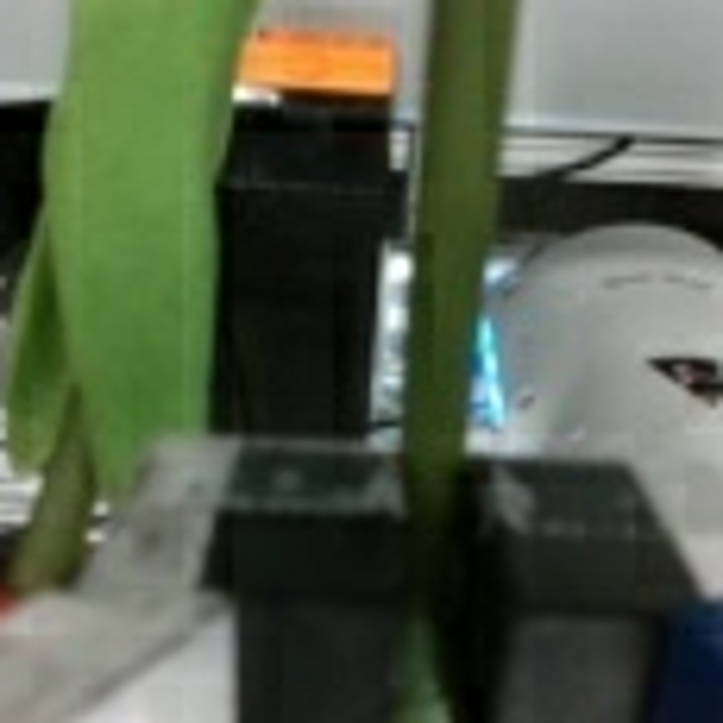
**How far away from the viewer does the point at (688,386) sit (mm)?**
384 mm.

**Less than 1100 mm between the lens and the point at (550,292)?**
Yes.

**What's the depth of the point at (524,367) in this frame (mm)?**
440 mm.

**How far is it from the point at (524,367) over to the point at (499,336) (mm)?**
37 mm.

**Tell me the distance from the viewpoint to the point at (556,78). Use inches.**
13.1 in.

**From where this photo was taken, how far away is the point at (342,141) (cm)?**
33.3 cm.

